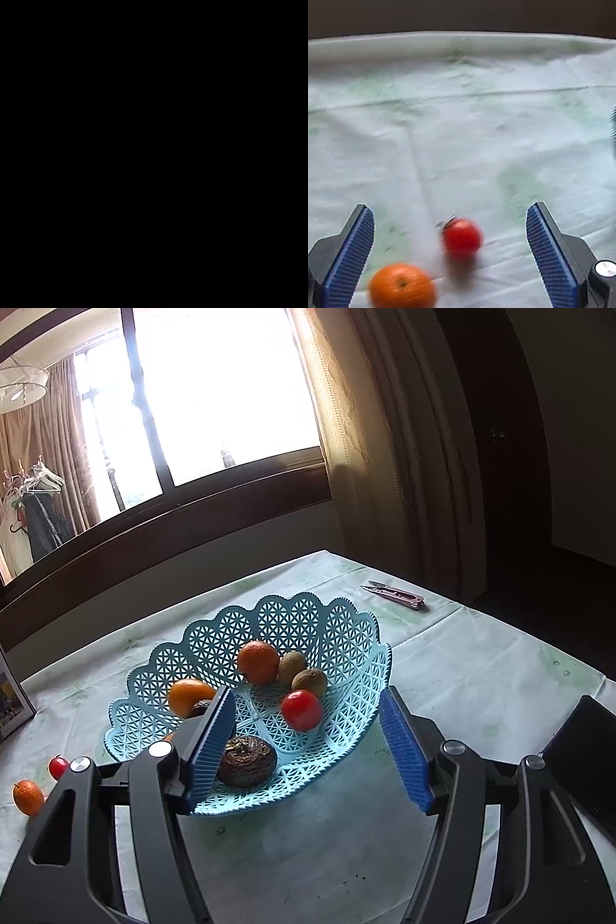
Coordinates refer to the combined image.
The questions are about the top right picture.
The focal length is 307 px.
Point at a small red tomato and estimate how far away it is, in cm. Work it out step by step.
Location: (462, 237)
Opposite edges: (442, 237), (481, 237)
Apparent size = 481 - 442 = 39 px
Actual size ≈ 2.6 cm
Distance = focal length × actual size / apparent size = 307 × 2.6 / 39 = 20.5 cm
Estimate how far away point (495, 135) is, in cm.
29.5
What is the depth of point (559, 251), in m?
0.084
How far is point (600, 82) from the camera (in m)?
0.400
